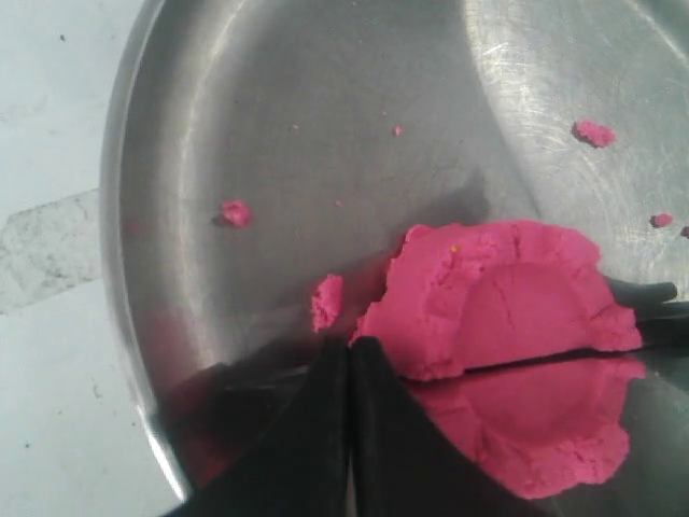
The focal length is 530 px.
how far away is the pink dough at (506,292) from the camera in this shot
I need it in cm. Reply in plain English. The camera is separated from the pink dough at (506,292) by 13.1 cm.
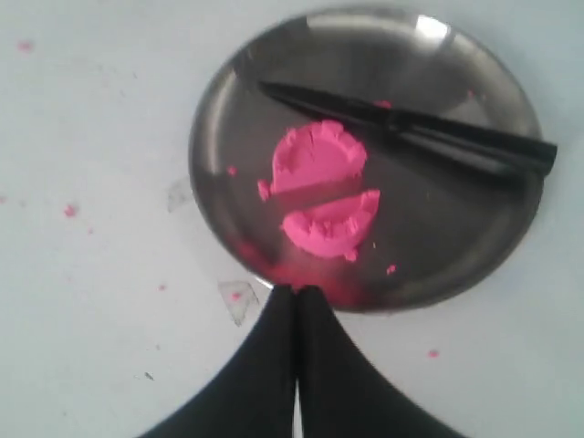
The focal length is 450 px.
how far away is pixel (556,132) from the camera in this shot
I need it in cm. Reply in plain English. The camera is separated from pixel (556,132) by 34.3 cm.
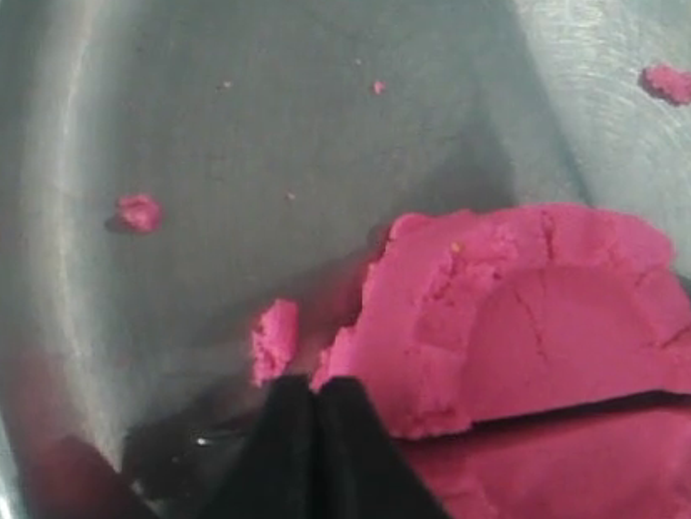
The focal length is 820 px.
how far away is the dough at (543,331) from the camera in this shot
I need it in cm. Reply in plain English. The camera is separated from the dough at (543,331) by 14.0 cm.
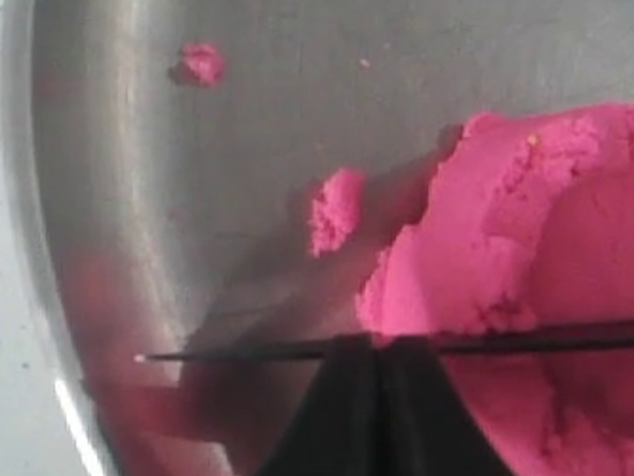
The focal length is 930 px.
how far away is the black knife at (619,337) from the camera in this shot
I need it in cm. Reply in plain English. The camera is separated from the black knife at (619,337) by 14.4 cm.
